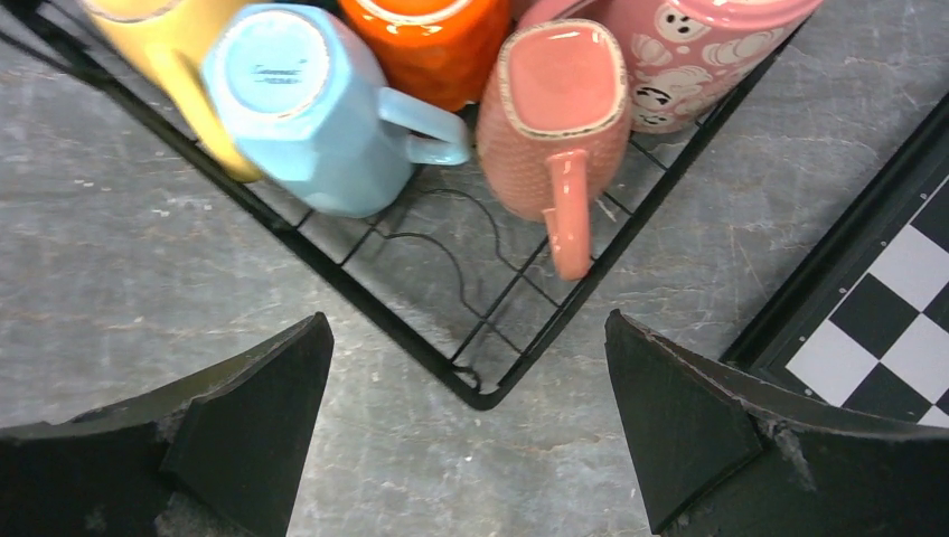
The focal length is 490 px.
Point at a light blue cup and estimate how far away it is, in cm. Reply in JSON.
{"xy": [318, 122], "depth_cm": 19.3}
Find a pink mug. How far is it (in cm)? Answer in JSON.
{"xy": [555, 118], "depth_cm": 19.1}
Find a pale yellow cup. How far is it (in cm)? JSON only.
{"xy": [162, 33], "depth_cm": 21.0}
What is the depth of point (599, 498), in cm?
30.3
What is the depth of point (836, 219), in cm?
30.8
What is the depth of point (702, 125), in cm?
28.9
